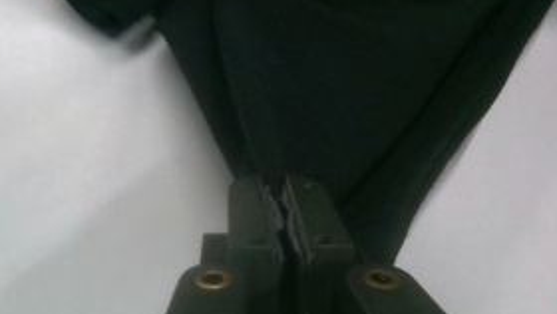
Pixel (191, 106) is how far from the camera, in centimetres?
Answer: 17.9
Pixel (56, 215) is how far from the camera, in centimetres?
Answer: 13.5
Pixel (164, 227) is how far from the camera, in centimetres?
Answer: 14.5
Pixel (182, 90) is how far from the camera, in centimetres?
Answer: 18.3
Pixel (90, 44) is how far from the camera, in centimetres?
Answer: 18.0
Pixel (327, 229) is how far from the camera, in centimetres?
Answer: 8.4
